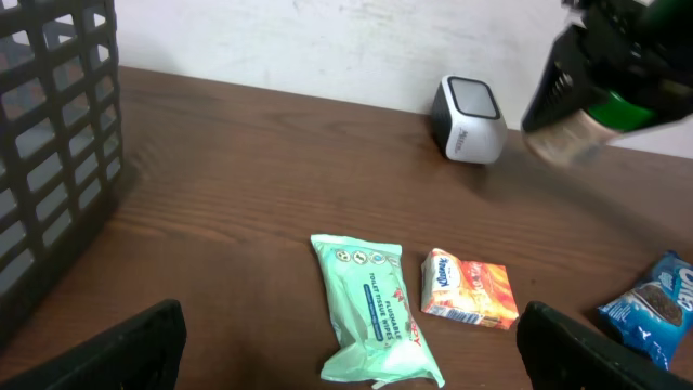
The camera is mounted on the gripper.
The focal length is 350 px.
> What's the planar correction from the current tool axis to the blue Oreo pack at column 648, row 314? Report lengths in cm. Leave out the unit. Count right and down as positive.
[+26.2, +15.5]
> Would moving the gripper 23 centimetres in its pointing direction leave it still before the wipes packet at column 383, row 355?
no
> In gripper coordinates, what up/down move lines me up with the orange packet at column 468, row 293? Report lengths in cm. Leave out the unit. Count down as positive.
+12.5
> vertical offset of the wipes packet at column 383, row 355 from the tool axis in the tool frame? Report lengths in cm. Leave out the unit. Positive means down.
+12.5
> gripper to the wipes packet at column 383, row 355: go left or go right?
right
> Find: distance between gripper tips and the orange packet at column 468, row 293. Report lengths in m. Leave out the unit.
0.220
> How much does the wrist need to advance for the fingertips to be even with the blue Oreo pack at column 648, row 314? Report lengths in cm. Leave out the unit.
15.8
